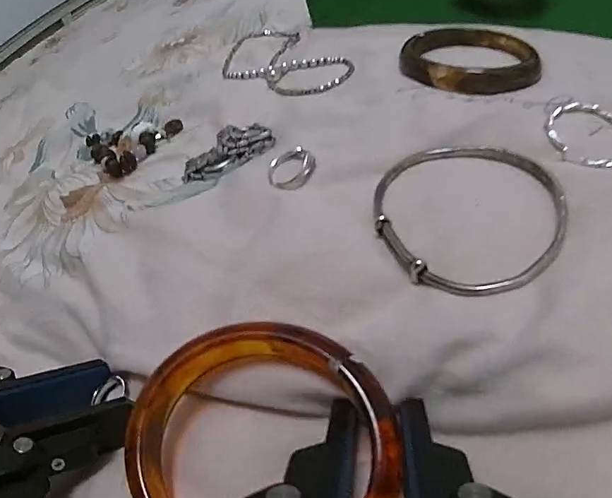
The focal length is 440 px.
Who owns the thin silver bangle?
The photo doesn't show who it belongs to, so I can't tell.
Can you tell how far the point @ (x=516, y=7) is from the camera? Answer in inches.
8.7in.
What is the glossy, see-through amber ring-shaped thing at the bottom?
It looks like a translucent amber-brown bangle.
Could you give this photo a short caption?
Assorted bracelets and other jewellery lie spread on a pale pink floral cloth beneath a robotic gripper.
